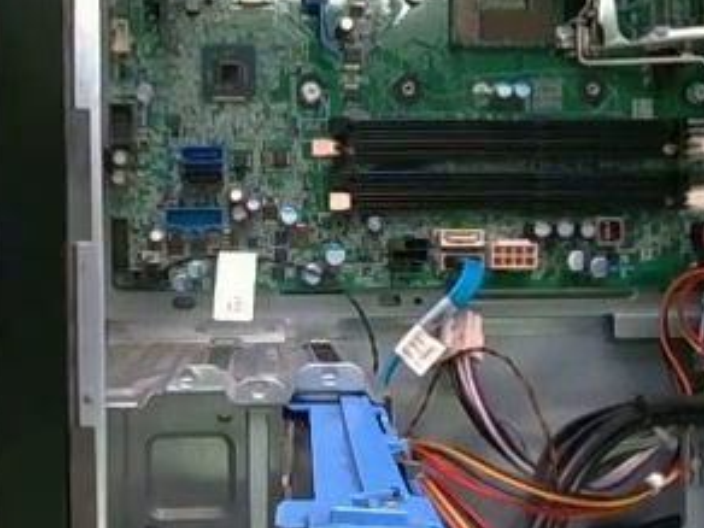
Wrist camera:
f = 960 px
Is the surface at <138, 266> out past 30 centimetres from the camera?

yes

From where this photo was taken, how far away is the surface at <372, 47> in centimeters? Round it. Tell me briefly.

Estimated at 38 centimetres.

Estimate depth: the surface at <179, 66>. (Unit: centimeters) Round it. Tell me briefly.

Maybe 37 centimetres.

